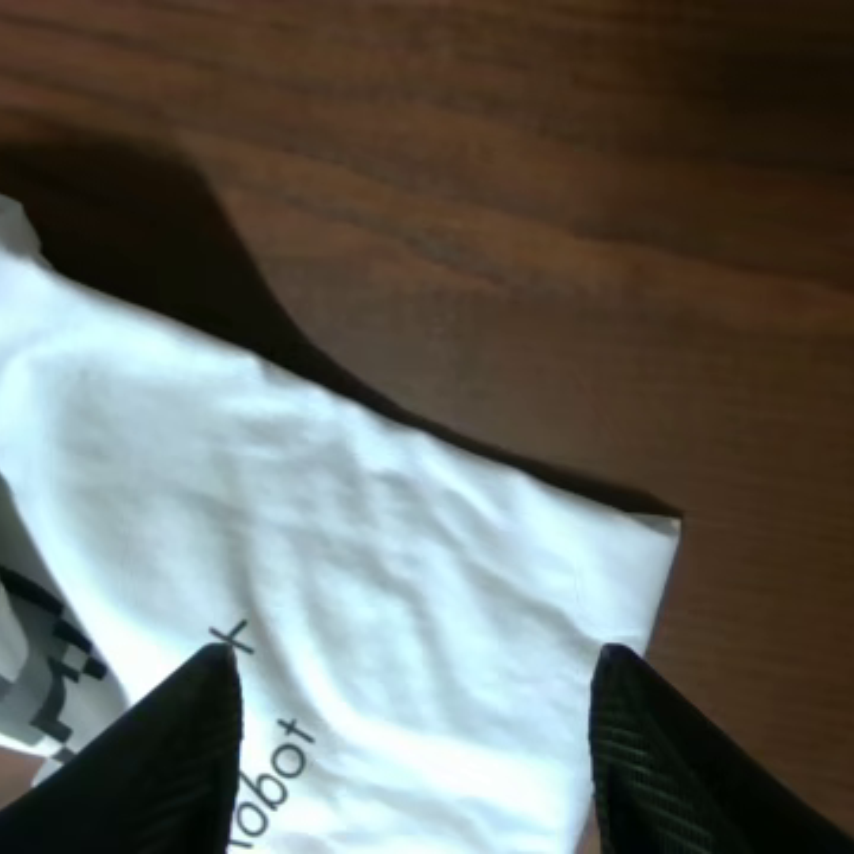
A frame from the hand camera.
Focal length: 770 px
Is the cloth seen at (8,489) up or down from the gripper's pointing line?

It's down.

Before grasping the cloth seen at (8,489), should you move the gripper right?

no

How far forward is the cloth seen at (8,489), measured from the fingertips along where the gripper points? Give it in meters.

About 0.130 meters along the axis.

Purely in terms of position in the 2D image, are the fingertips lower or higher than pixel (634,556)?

In the 2D image, the fingertips appear lower than pixel (634,556).

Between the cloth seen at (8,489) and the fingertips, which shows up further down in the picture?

The fingertips are further down in the picture.

